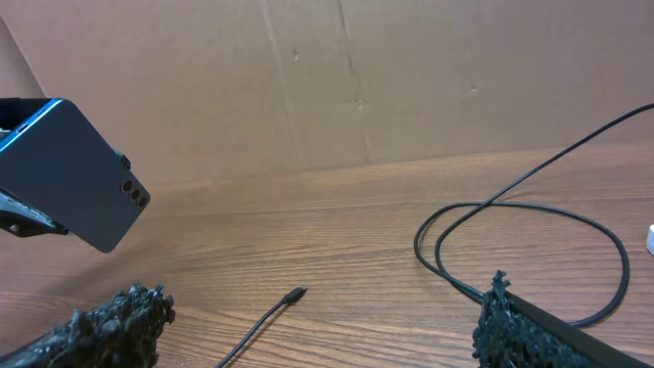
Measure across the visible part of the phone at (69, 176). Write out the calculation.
True size ≈ 7.7 cm
Endpoints: (47, 214), (96, 132)
Size in the image = √((96 - 47)² + (214 - 132)²) = 96 px
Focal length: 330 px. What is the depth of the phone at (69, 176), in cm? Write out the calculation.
Distance = focal length × true size / size in the image = 330 × 7.7 / 96 = 26.5 cm
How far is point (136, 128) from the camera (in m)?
0.80
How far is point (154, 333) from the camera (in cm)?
9.1
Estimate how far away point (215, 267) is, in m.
0.46
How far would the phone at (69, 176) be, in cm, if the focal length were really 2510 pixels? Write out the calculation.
Distance = focal length × true size / size in the image = 2510 × 7.7 / 96 = 201.3 cm
